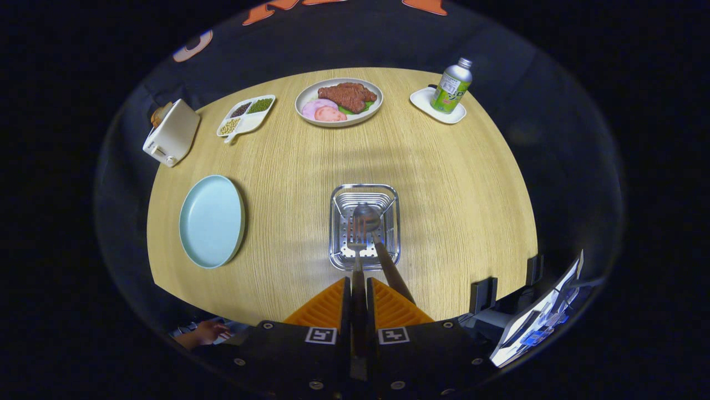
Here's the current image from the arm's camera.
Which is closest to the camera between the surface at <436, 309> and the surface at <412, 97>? the surface at <436, 309>
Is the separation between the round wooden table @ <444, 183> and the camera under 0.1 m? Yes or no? no
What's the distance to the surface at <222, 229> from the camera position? roughly 0.278 m
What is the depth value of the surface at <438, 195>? roughly 0.305 m
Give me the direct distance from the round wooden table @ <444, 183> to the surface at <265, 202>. roughly 0.331 m
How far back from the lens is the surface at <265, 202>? roughly 0.299 m
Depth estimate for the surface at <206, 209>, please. roughly 0.285 m
